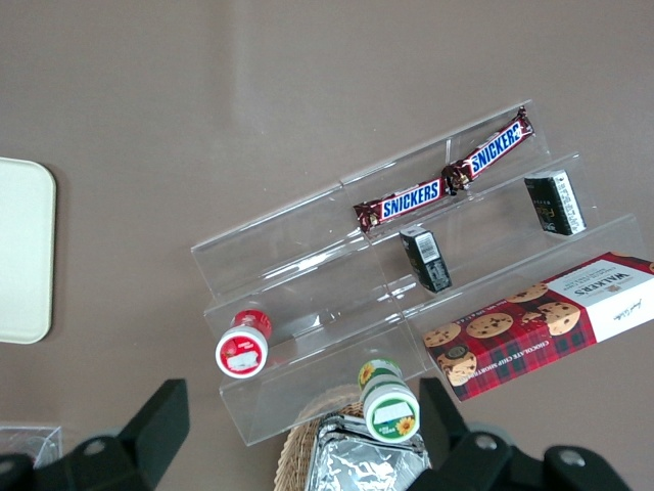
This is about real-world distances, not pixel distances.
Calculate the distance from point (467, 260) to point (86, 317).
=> 21.9 in or so.
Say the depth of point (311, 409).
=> The camera is 19.5 in from point (311, 409).
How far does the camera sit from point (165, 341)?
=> About 23.3 in.
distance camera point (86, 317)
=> It's about 22.8 in away.
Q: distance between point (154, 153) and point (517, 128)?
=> Just about 19.0 in.
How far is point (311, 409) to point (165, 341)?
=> It's about 9.7 in.
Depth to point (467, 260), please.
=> 23.8 in from the camera.
